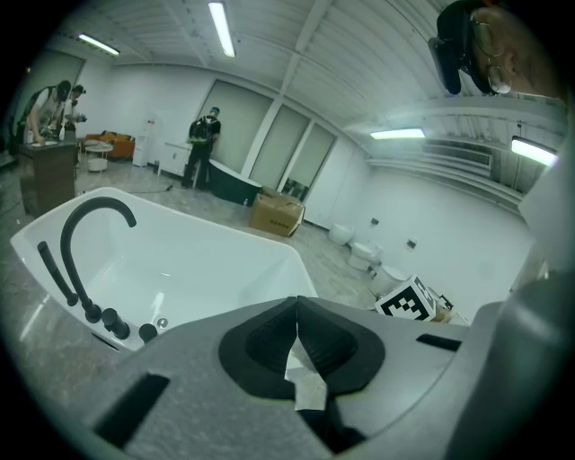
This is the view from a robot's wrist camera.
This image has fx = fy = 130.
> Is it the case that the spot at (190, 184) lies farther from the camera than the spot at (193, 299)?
Yes
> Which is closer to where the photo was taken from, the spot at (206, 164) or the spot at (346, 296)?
spot at (346, 296)
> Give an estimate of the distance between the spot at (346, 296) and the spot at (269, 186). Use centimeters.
299
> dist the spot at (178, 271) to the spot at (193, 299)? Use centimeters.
21
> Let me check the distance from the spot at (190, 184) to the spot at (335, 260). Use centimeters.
337
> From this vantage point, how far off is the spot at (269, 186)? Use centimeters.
341
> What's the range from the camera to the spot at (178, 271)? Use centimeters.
73
